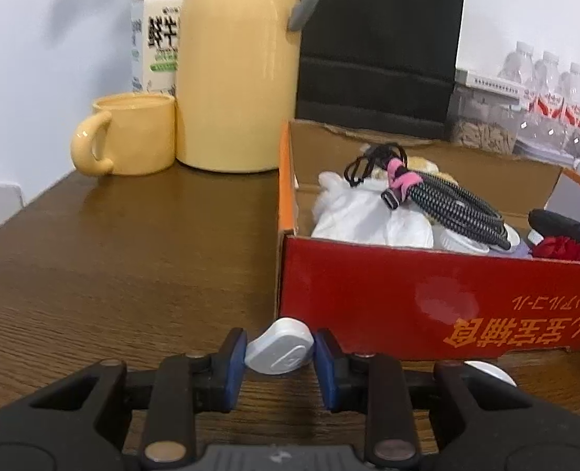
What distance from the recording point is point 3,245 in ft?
0.827

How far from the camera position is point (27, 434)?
0.053 metres

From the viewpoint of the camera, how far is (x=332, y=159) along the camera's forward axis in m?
0.367

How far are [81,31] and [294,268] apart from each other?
2.233 feet

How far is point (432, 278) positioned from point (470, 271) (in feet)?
0.059

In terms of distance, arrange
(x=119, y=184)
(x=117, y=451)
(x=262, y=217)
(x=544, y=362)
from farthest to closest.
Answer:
(x=119, y=184), (x=262, y=217), (x=544, y=362), (x=117, y=451)

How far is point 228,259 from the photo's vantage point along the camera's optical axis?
0.880 ft

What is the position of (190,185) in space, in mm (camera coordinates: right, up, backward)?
(-98, 50, -379)

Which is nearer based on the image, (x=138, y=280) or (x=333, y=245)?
(x=333, y=245)

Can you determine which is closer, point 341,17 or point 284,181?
point 284,181

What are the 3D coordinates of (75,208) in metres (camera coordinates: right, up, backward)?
(-0.194, 0.025, -0.318)

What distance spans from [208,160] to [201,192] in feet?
0.188

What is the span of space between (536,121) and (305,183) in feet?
1.542

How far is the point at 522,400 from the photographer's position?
2.92 inches

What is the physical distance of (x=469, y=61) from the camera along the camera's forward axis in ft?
1.895

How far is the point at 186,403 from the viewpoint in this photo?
75 mm

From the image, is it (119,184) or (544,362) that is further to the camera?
(119,184)

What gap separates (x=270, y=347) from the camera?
0.470ft

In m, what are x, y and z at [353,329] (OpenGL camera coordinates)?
(0.029, -0.044, -0.177)

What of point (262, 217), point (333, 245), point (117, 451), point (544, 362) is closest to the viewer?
point (117, 451)

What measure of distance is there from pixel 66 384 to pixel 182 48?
383 millimetres

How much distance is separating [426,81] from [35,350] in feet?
1.753

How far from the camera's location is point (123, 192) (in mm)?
357
